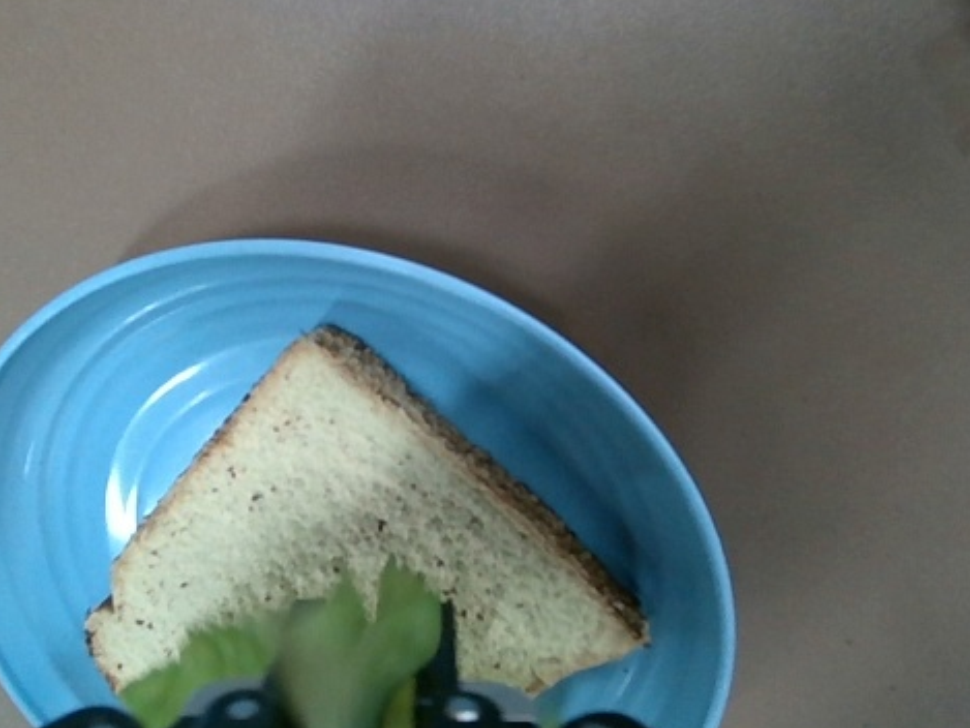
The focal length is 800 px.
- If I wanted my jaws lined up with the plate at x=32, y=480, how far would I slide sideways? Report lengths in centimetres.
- Close to 9.0 centimetres to the left.
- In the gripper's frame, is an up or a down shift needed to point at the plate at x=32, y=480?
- You'd move up.
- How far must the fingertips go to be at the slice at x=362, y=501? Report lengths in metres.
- About 0.036 metres.
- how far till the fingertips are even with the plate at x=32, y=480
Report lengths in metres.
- About 0.043 metres along the axis.
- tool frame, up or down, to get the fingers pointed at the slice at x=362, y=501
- Move the gripper up.
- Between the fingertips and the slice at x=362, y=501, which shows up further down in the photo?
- The fingertips are further down in the photo.
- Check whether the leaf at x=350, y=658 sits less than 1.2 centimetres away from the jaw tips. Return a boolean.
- False
